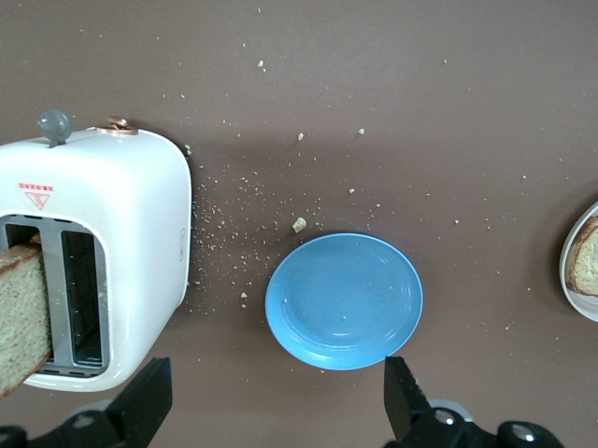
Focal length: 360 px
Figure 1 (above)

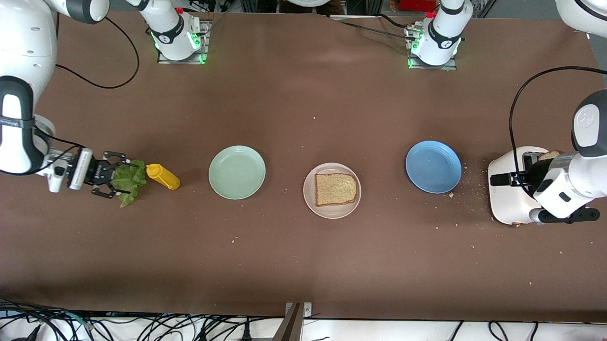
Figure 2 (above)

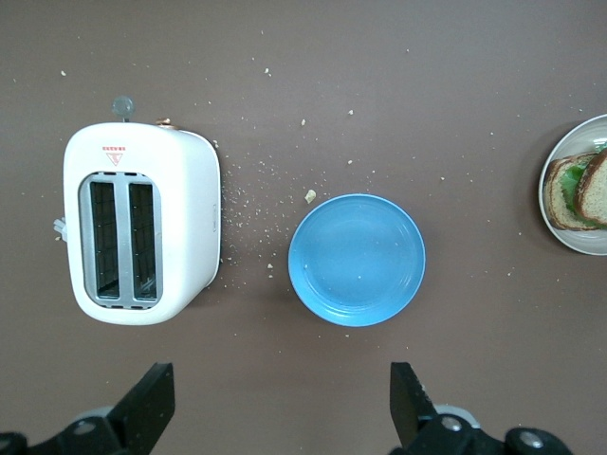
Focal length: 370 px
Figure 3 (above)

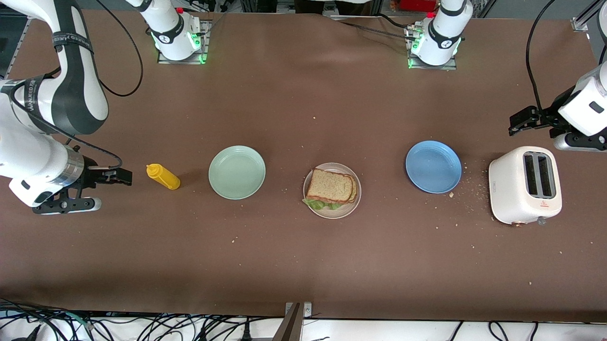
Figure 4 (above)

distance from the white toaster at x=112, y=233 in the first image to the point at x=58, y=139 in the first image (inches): 3.2
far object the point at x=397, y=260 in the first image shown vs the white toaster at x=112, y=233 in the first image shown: point at x=397, y=260 in the first image shown
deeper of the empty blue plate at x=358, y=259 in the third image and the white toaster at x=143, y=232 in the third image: empty blue plate
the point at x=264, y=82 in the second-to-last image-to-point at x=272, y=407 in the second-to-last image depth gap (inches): 3.5
